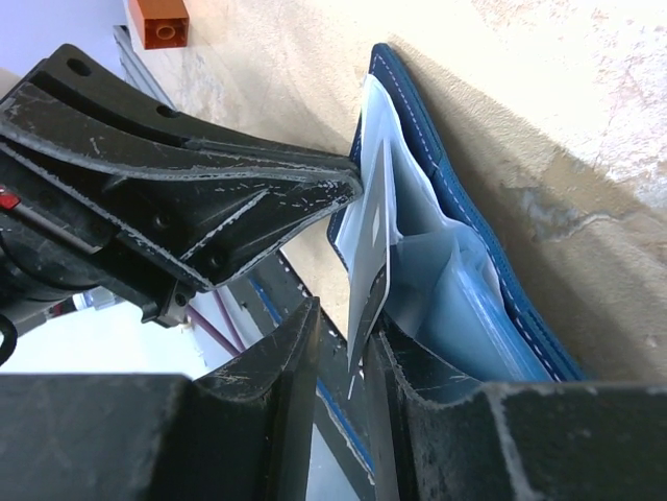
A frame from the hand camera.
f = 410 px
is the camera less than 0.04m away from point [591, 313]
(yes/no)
no
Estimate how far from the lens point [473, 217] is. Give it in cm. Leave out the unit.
11.8
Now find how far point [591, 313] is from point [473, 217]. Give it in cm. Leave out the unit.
3.9
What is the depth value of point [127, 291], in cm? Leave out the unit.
16.7
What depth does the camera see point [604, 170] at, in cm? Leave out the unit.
9.3
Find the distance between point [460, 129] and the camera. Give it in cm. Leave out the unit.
12.3
